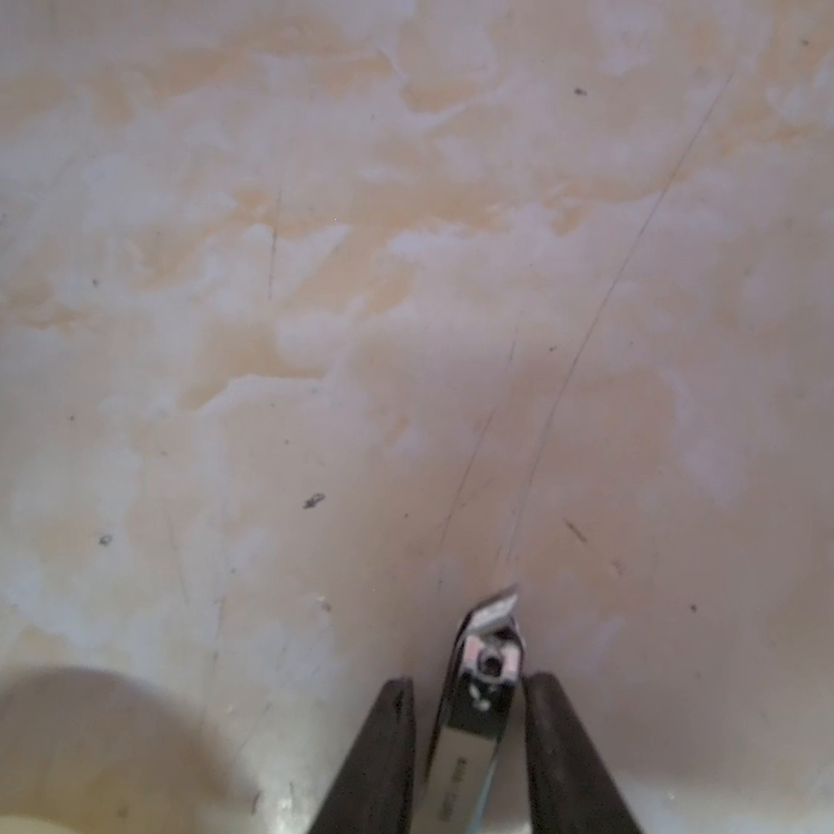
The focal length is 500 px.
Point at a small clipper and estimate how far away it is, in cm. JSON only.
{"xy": [484, 669], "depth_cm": 9.0}
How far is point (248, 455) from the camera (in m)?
0.098
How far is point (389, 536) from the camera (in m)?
0.098
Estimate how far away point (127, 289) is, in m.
0.099
